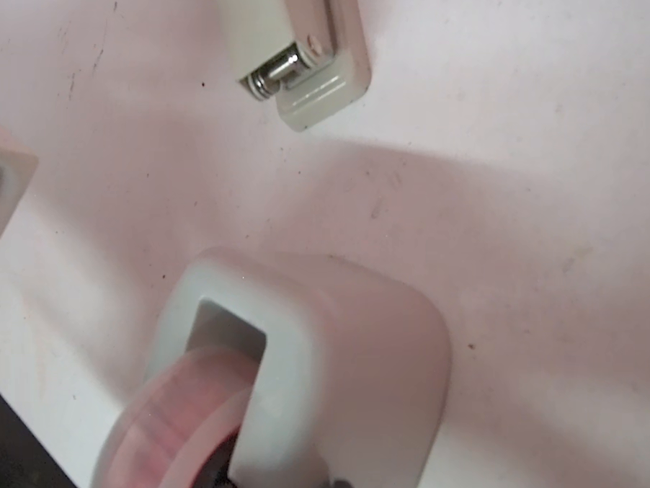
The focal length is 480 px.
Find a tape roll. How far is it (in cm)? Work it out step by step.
Location: (183, 416)
Edges: (104, 443), (195, 483)
Apparent size = sqrt((195 - 104)**2 + (483 - 443)**2) = 99 px
True size ~ 2.2 cm
Depth = focal length * true size / apparent size = 480 * 2.2 / 99 = 10.7 cm
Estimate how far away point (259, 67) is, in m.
0.141
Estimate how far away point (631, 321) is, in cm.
9.9
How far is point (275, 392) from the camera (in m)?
0.101
